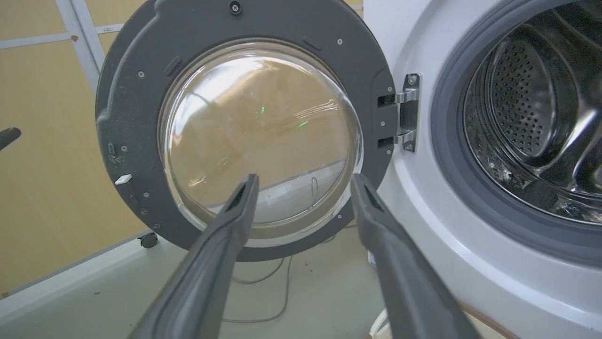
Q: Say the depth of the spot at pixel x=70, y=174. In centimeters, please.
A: approx. 71.5 cm
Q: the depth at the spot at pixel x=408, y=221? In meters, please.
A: approx. 0.482 m
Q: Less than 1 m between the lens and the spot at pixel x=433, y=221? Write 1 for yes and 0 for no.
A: 1
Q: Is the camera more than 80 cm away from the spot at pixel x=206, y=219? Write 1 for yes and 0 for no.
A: 0
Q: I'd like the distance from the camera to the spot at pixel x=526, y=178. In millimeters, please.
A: approx. 570 mm
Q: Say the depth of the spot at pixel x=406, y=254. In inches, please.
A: approx. 2.7 in
